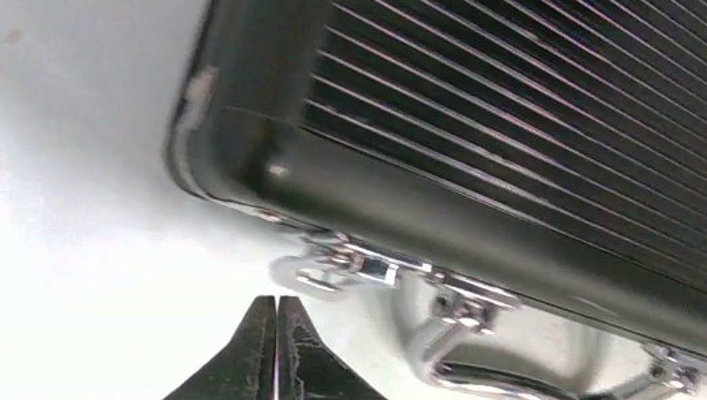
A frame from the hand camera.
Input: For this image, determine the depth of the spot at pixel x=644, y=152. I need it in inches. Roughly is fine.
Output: around 6in
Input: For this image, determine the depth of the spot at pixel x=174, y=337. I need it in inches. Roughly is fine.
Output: around 6in
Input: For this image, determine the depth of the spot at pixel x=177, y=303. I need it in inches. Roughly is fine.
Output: around 6in
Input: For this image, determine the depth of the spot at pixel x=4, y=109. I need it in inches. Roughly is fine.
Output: around 6in
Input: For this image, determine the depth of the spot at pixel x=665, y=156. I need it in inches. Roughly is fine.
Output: around 7in
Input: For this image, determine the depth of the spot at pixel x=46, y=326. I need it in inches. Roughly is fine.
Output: around 6in
